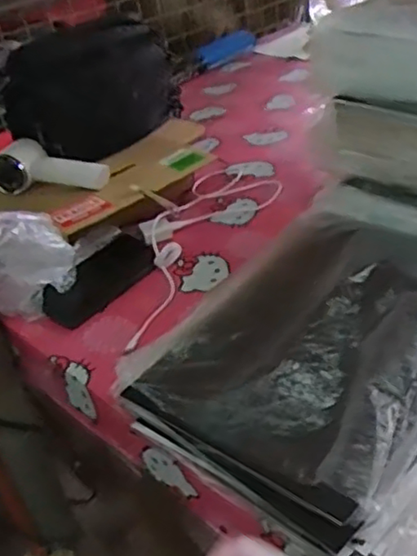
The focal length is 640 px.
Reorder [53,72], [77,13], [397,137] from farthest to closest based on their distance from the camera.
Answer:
[77,13], [53,72], [397,137]

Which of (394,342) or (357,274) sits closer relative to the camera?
(394,342)

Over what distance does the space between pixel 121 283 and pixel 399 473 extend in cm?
44.5

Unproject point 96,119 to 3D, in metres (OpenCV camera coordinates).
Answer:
(-0.166, -0.237, 0.972)

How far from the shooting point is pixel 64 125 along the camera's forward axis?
0.917 m

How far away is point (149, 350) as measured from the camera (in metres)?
0.663

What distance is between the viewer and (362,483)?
465 mm

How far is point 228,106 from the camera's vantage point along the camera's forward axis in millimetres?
1362

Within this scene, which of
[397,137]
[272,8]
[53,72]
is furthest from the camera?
[272,8]

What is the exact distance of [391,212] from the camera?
0.768 metres

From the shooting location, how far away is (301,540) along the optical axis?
0.510m

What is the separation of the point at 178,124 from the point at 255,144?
0.156m

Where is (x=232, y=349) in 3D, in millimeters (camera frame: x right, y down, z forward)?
(25, 71, 639)

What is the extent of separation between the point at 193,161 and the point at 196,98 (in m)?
0.444

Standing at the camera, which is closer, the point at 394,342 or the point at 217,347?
the point at 394,342

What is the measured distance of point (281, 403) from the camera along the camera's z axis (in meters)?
0.562

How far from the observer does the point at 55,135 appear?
91.3 centimetres

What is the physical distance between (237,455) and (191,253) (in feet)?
1.184

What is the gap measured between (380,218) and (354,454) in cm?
35.7

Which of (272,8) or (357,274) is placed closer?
(357,274)

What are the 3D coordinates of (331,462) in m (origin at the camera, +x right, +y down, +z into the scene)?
(0.096, 0.144, 0.495)

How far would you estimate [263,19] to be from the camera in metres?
1.816

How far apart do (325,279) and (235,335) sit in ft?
0.360
